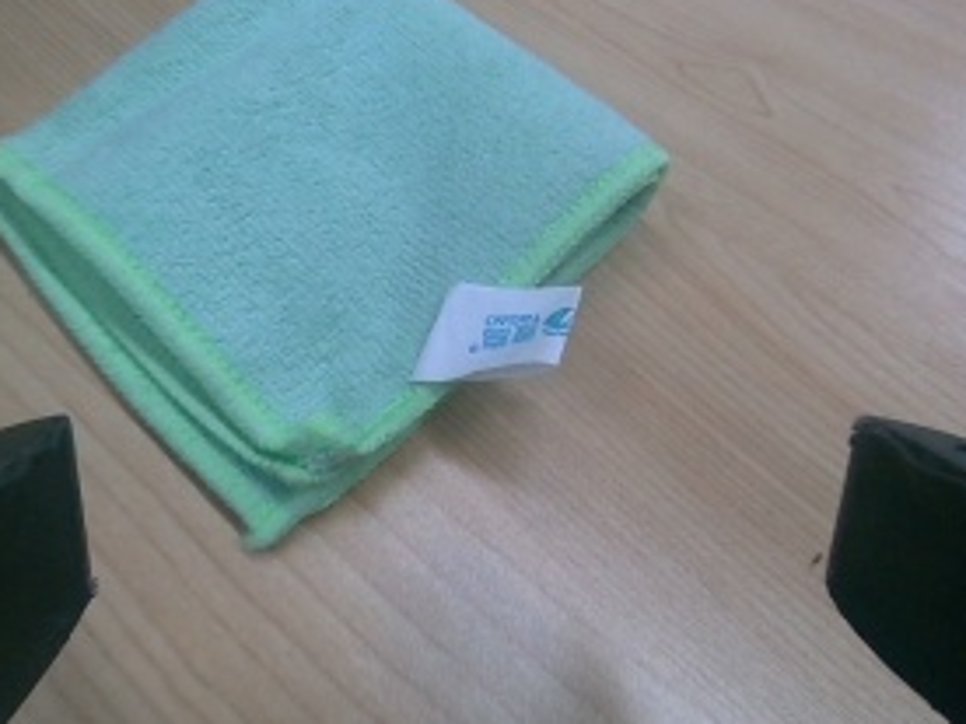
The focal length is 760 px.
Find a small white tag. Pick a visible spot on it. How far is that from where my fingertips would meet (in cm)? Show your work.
Where the fingertips would meet: at (447, 439), depth ≈ 11.2 cm
Small white tag: at (498, 334), depth ≈ 15.1 cm
Ahead = object depth - fingertip depth = 15.1 - 11.2 = 3.9 cm
Right of the fingertips ≈ 1.3 cm
Down from the fingertips ≈ -1.9 cm
Total distance = √(ahead² + right² + down²) = √(3.9² + 1.3² + (-1.9)²) = 4.5 cm
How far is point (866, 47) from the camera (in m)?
0.228
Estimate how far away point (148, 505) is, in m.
0.159
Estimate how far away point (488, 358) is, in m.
0.150
